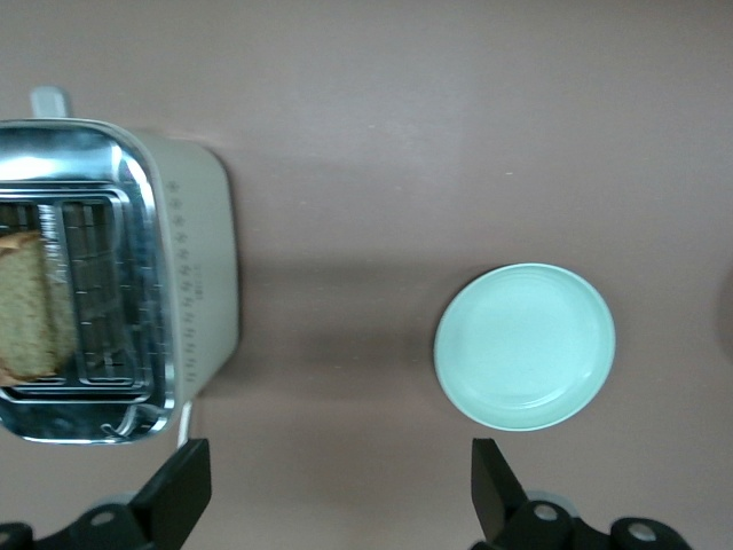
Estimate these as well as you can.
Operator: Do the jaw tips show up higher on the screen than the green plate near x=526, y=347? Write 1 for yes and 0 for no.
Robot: 0
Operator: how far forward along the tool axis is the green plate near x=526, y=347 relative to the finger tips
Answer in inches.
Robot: 14 inches
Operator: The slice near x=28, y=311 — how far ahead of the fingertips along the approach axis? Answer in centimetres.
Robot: 15 centimetres
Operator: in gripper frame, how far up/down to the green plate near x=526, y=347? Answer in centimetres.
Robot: Down: 5 centimetres
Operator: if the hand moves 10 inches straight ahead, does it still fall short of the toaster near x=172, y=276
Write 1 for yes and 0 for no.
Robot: 0
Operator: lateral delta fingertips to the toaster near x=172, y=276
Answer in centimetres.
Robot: Left: 14 centimetres
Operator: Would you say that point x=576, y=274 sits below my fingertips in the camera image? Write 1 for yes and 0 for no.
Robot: 0
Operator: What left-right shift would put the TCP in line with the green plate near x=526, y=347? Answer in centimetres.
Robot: Right: 19 centimetres
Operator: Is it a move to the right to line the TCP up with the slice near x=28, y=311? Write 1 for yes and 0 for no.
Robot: 0
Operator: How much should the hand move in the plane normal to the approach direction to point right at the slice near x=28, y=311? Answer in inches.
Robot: Left: 9 inches / up: 1 inch
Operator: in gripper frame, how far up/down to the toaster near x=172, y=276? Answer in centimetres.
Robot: Up: 5 centimetres
